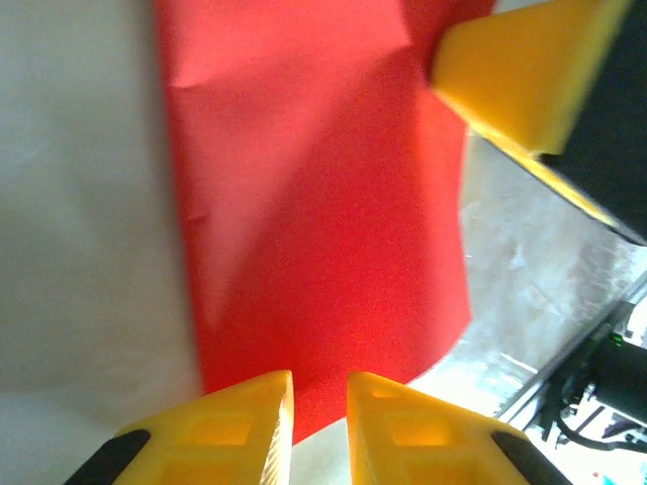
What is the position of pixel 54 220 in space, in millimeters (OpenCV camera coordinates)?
(-40, -4, 60)

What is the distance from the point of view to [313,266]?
0.098 m

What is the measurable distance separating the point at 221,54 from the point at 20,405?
2.67 inches

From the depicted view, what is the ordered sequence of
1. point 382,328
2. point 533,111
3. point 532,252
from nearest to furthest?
1. point 533,111
2. point 382,328
3. point 532,252

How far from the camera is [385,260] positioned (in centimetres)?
11.6

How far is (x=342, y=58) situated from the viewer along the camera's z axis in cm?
8.5

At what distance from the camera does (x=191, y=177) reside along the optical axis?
2.84 inches

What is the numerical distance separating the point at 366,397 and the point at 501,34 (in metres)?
0.084

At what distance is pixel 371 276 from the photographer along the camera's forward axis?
0.114 m

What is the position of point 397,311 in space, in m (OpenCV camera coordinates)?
(0.026, 0.021, 0.127)

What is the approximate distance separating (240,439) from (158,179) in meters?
0.049

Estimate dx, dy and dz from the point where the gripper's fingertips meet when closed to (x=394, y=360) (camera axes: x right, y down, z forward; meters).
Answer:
(0.025, 0.004, 0.038)

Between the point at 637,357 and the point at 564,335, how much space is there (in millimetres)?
104

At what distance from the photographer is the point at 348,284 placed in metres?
0.109

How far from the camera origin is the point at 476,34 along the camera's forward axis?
9.4 centimetres

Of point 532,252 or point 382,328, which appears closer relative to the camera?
point 382,328

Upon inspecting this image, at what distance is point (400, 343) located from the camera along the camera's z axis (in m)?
0.132

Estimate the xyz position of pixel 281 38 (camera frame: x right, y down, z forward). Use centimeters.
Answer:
(-0.7, -3.9, 7.5)

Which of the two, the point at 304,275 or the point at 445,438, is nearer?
the point at 445,438

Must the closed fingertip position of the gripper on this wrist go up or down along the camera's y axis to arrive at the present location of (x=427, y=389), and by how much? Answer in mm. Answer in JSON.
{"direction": "down", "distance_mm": 25}

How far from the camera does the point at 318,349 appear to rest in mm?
108

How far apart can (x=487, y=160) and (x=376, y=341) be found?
76 millimetres

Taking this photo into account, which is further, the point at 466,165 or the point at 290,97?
the point at 466,165

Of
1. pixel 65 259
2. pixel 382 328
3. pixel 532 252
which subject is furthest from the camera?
pixel 532 252

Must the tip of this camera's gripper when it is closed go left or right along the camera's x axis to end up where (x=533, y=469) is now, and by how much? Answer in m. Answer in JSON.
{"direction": "right", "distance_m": 0.030}

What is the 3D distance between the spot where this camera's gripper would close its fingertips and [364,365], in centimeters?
3.2
